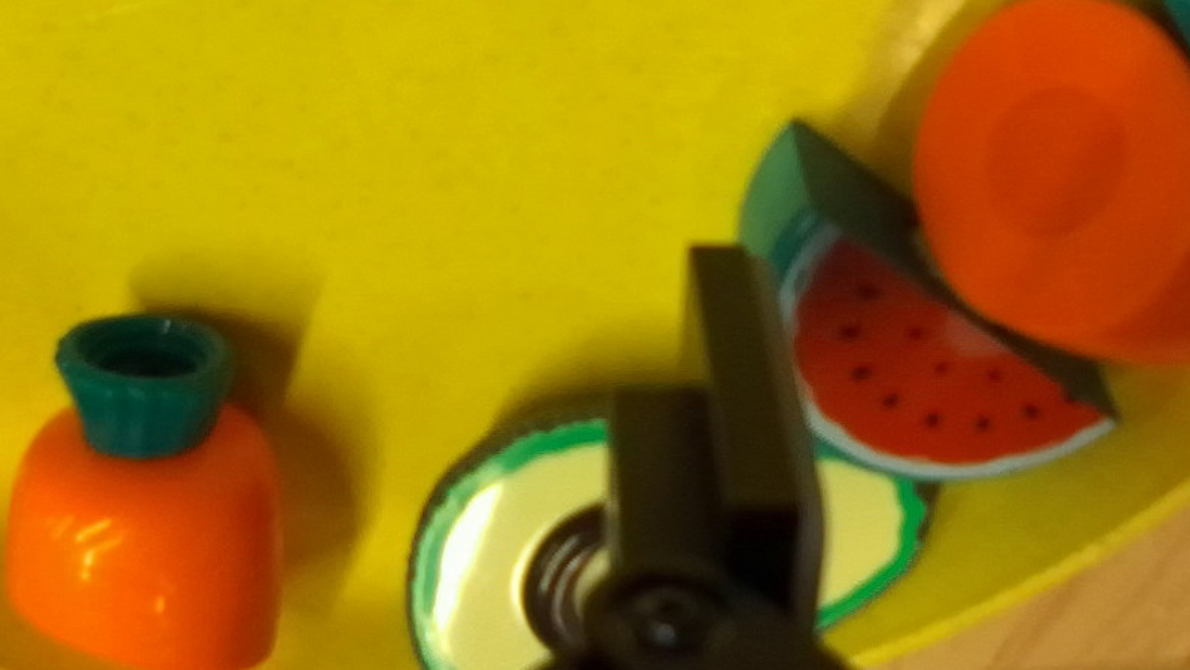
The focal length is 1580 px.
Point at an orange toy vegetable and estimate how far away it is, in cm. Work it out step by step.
Location: (1085, 188)
Edge pixels: (983, 23), (1178, 363)
Size in the image = √((1178 - 983)² + (363 - 23)²) = 392 px
True size ≈ 4.3 cm
Distance from the camera = focal length × true size / size in the image = 1580 × 4.3 / 392 = 17.3 cm
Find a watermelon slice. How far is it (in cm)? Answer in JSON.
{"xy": [925, 401], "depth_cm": 18.7}
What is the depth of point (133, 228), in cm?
19.5
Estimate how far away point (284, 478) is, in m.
0.216
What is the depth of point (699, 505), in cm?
12.0
